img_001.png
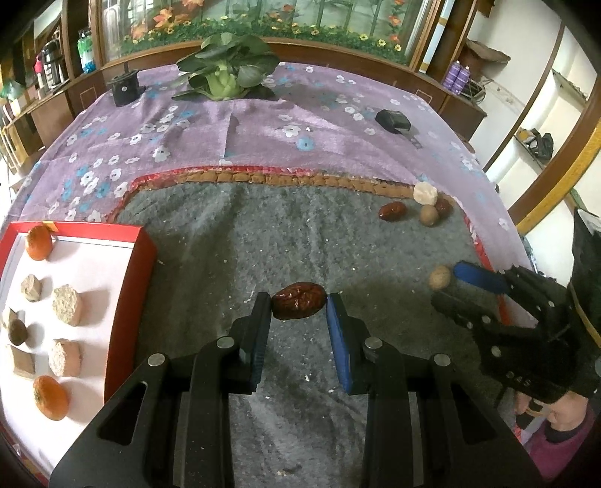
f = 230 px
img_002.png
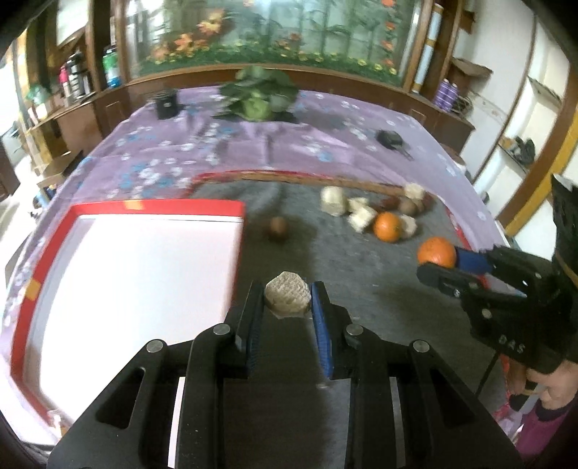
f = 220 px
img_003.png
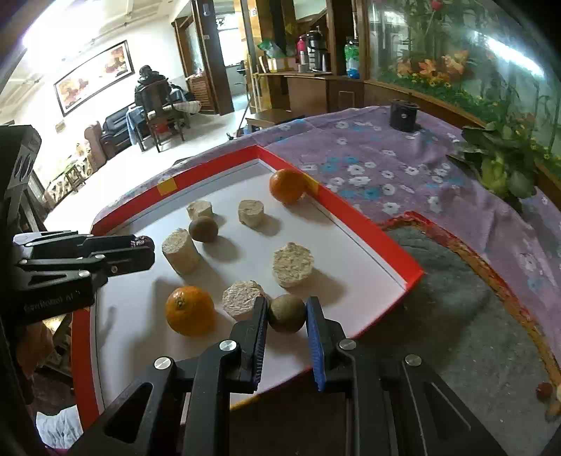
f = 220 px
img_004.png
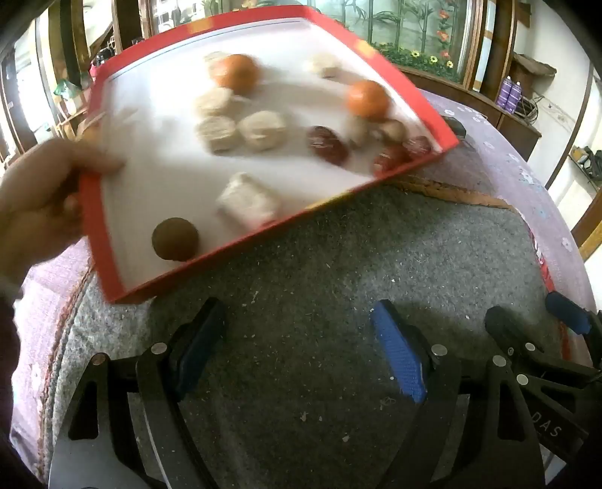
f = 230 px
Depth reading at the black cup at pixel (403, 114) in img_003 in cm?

Approximately 32.8 centimeters

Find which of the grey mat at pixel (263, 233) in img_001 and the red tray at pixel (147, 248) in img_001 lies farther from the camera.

The grey mat

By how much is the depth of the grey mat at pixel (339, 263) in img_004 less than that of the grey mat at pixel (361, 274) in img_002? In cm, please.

7.8 centimeters

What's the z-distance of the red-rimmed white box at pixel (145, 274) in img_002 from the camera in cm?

Approximately 18.0 centimeters

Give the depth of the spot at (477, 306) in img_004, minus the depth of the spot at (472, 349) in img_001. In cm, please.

-3.7 centimeters

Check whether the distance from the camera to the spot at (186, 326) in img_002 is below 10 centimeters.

No

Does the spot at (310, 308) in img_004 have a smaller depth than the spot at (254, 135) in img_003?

Yes

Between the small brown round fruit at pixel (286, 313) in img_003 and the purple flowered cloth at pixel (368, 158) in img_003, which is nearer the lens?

The small brown round fruit

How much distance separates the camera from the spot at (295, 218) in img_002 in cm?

Approximately 24.9 centimeters

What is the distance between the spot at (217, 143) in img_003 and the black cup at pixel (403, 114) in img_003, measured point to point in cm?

Approximately 233.7 centimeters

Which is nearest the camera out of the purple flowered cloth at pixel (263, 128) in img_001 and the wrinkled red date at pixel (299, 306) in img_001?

The wrinkled red date

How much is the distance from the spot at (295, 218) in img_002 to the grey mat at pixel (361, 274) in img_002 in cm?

Approximately 9.5 centimeters

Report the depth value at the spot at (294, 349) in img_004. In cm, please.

Approximately 10.6 centimeters

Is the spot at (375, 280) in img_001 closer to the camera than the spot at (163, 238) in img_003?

Yes

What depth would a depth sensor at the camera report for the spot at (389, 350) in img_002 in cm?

Approximately 6.8 centimeters

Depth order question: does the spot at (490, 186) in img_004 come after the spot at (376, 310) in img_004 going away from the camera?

Yes

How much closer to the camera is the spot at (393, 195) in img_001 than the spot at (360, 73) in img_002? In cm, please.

83.0 centimeters

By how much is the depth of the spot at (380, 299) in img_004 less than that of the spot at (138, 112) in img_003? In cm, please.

208.1 centimeters

